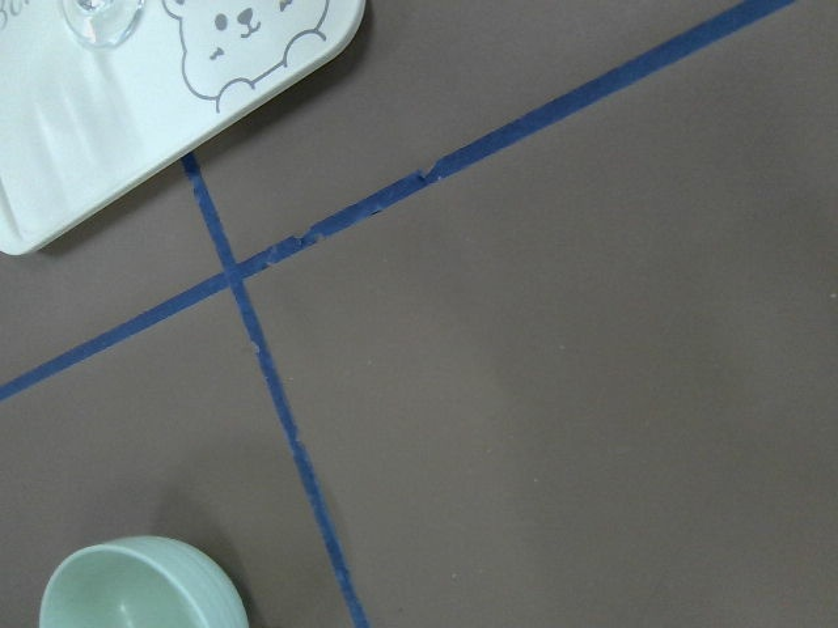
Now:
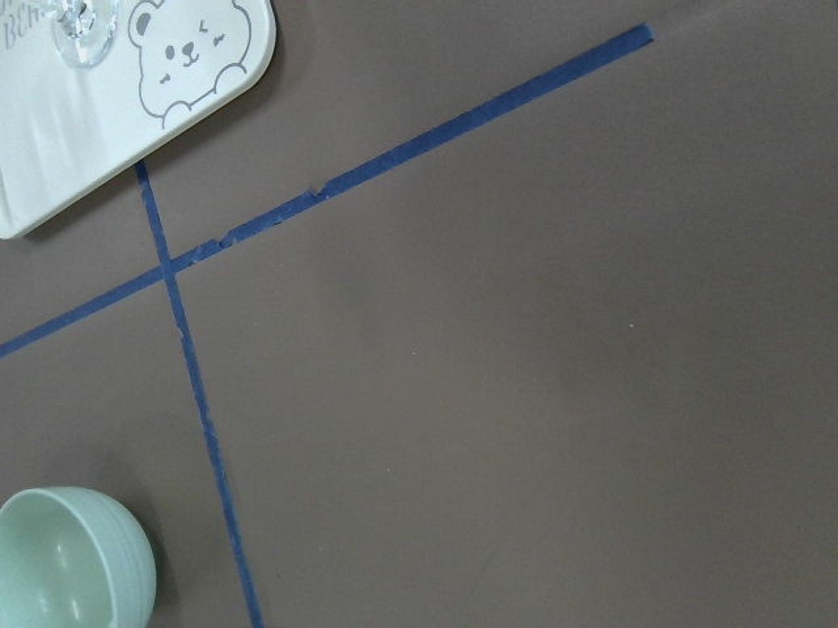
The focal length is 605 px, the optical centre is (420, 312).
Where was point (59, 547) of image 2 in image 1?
[123, 607]
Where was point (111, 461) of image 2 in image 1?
[174, 499]
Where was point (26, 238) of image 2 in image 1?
[42, 253]
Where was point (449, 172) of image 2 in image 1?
[595, 139]
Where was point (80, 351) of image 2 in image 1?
[123, 377]
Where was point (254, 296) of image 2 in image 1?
[350, 297]
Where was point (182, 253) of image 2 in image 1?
[252, 255]
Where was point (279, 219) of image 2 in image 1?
[377, 207]
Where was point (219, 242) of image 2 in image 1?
[300, 239]
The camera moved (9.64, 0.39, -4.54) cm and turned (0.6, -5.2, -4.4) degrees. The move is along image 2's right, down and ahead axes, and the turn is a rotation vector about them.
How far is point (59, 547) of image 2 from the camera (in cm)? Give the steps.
Match in image 1: (123, 607)
Lens distortion: small
Without the rotation = (123, 607) rotated by (-0.6, 5.2, 4.4) degrees = (166, 582)
Parallax in x = 166 - 59 = 107 px
Pixels from centre = 166 - 420 = -254 px
Depth = (focal length * move right - pixels from centre * move ahead) / parallax = (605 * 9.64 - (-254) * (-4.54)) / 107 = (5832.2 - 1153.16) / 107 = 4679.04 / 107 = 43.7 cm
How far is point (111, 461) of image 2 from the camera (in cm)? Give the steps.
Match in image 1: (174, 499)
Lens distortion: small
Without the rotation = (174, 499) rotated by (-0.6, 5.2, 4.4) degrees = (222, 483)
Parallax in x = 222 - 111 = 111 px
Pixels from centre = 222 - 420 = -198 px
Depth = (focal length * move right - pixels from centre * move ahead) / parallax = (605 * 9.64 - (-198) * (-4.54)) / 111 = (5832.2 - 898.92) / 111 = 4933.28 / 111 = 44.4 cm
